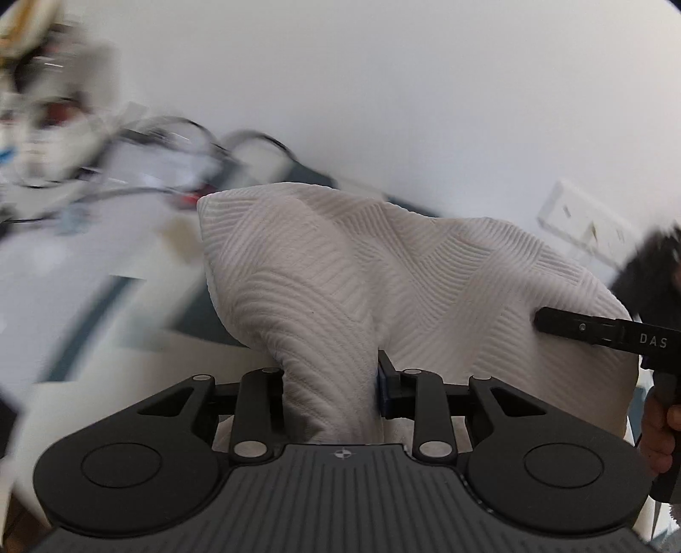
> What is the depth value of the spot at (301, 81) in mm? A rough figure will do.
around 447 mm
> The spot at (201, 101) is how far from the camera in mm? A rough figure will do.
around 483 mm
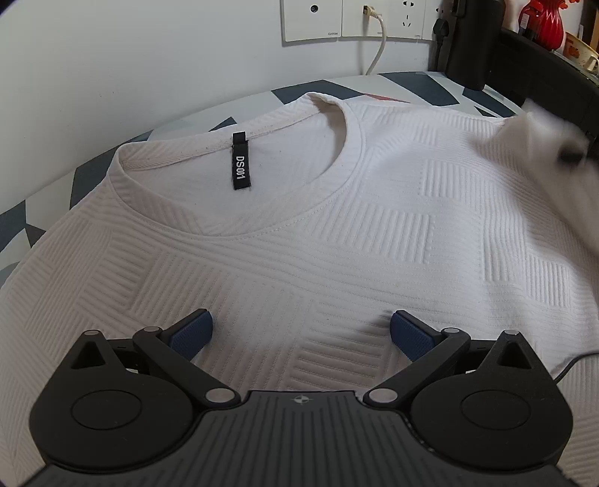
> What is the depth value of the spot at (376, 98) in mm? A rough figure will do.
around 317 mm
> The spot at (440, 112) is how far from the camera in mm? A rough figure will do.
around 280 mm
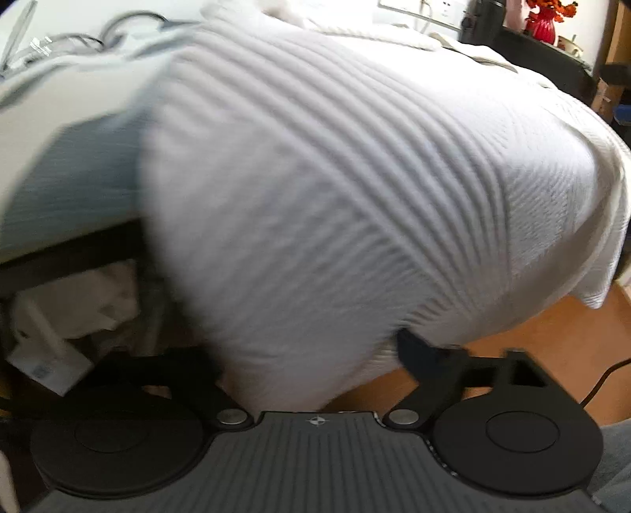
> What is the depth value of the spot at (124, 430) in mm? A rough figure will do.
around 47 mm
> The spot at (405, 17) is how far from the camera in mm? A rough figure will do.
around 517 mm
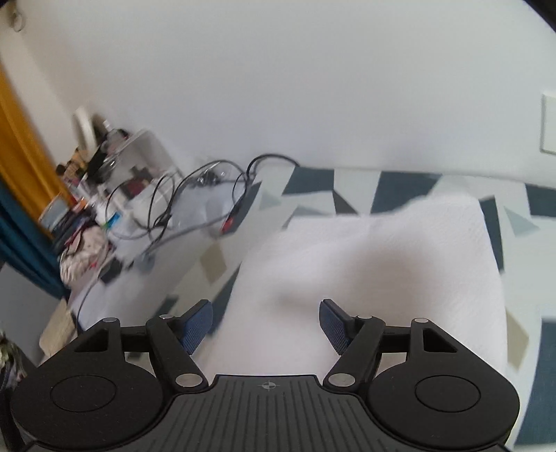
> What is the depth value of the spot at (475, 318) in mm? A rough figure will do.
around 183 mm
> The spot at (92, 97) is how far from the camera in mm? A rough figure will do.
around 698 mm
